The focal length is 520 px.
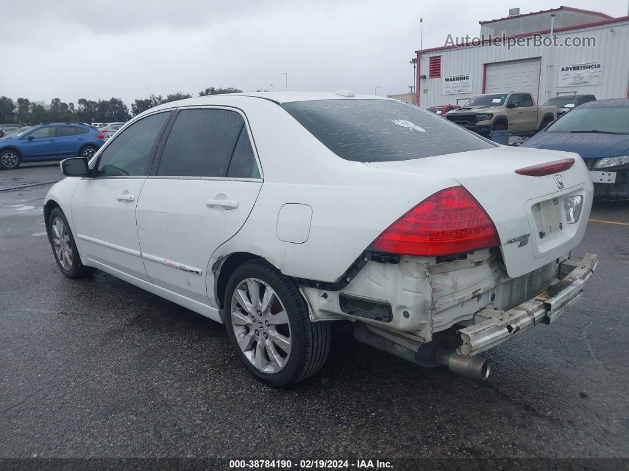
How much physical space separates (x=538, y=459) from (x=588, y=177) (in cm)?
171

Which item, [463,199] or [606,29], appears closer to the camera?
[463,199]

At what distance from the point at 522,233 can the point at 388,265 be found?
0.70 metres

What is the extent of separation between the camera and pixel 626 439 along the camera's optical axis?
2393 mm

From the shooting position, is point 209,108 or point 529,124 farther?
point 529,124

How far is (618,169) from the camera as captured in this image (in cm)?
705

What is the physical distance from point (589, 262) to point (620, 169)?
472cm

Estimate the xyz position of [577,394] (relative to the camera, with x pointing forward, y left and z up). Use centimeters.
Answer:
(281, -143, -86)

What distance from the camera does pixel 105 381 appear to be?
310cm

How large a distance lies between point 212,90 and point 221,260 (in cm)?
1518

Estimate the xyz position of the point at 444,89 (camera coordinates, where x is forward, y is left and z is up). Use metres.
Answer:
(29.56, -7.45, 8.38)

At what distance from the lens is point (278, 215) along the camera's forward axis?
8.70ft

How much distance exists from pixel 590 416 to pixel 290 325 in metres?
1.58

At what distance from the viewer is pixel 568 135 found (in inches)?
318

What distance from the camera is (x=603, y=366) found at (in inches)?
122

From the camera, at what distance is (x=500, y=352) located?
11.0ft

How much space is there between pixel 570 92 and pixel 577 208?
25.6 m

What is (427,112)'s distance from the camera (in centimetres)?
367

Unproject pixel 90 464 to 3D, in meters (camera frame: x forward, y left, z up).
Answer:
(2.37, 1.03, -1.05)

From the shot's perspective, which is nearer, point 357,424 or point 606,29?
point 357,424

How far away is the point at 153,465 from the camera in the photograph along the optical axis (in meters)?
2.35

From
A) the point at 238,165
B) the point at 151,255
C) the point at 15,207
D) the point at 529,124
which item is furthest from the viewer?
the point at 529,124

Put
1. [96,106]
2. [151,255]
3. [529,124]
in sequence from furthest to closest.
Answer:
1. [96,106]
2. [529,124]
3. [151,255]
